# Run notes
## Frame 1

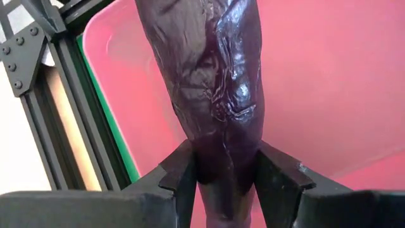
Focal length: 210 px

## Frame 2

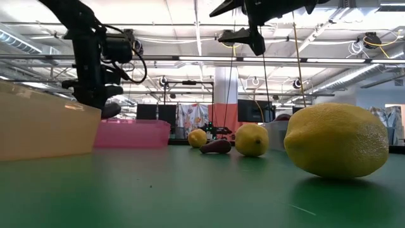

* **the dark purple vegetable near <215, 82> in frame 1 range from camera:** 7.0 centimeters
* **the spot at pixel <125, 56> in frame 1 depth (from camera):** 17.0 centimeters
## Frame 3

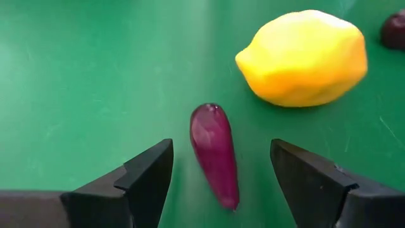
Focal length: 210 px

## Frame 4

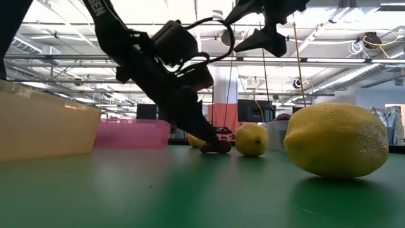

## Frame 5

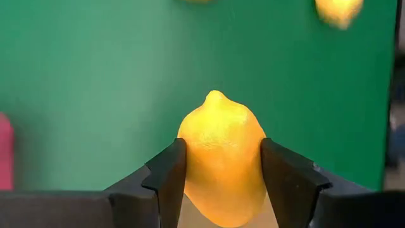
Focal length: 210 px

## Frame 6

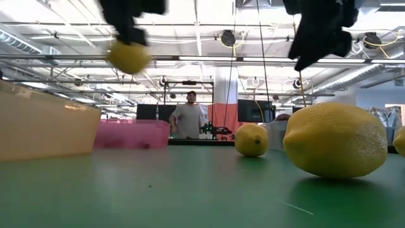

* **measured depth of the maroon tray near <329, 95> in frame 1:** 16.2 centimeters
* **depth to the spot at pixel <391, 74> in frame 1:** 15.2 centimeters
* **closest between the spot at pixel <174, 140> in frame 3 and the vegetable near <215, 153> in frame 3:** the vegetable near <215, 153> in frame 3
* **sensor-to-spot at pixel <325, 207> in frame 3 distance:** 6.8 centimeters
